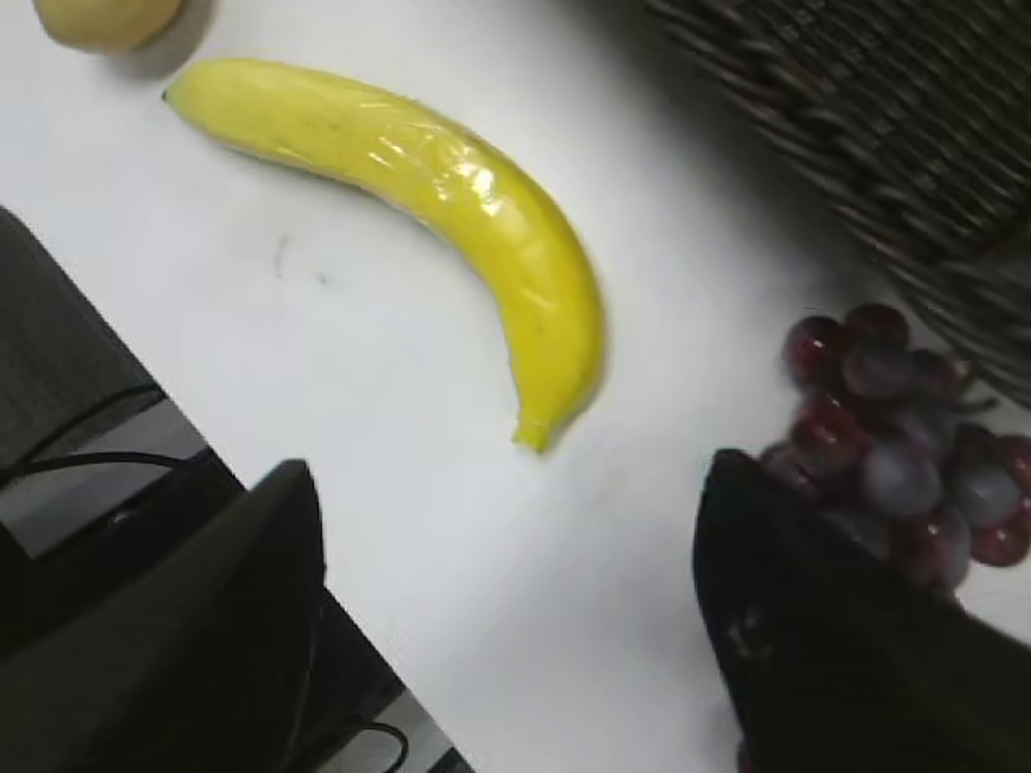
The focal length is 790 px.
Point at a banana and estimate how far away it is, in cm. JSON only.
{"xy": [451, 176], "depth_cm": 24.0}
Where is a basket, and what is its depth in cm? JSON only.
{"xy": [902, 129], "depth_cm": 23.8}
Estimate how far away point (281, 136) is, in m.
0.250
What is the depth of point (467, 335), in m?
0.272
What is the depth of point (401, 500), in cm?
27.9
